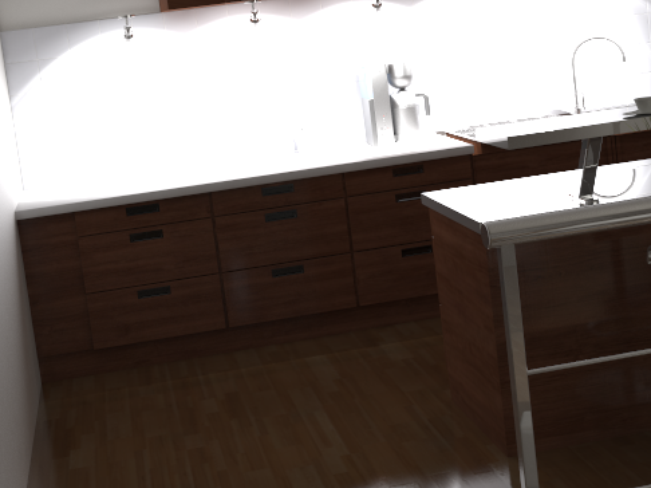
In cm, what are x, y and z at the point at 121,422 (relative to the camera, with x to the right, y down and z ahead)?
(-81, 70, 468)

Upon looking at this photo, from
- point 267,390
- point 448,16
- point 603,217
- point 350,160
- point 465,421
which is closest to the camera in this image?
point 603,217

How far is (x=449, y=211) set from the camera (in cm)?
406

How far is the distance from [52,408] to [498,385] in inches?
79.8

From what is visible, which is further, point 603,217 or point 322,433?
point 322,433

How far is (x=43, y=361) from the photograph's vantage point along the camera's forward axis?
5295mm

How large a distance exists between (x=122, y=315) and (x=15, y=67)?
4.45 ft

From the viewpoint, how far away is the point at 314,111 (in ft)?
19.5

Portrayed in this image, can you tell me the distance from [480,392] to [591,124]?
1.05 metres

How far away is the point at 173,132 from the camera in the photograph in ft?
19.1

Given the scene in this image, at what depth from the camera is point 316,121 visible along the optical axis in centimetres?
580

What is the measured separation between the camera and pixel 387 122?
5.80 meters

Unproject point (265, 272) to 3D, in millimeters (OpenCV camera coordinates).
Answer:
(-274, 128, 5394)

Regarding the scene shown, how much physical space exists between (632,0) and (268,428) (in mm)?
3207

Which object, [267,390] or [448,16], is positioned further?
[448,16]

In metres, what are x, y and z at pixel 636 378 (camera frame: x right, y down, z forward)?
(1.03, 0.44, 3.96)

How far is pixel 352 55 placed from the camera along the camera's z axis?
593 centimetres

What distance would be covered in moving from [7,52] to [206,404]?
206cm

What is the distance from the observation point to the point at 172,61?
227 inches

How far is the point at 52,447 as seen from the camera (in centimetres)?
450

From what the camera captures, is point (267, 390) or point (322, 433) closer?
point (322, 433)

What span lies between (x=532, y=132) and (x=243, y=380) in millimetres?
1974

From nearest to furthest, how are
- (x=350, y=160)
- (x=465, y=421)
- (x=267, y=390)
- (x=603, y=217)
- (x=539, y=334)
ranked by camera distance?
(x=603, y=217), (x=539, y=334), (x=465, y=421), (x=267, y=390), (x=350, y=160)
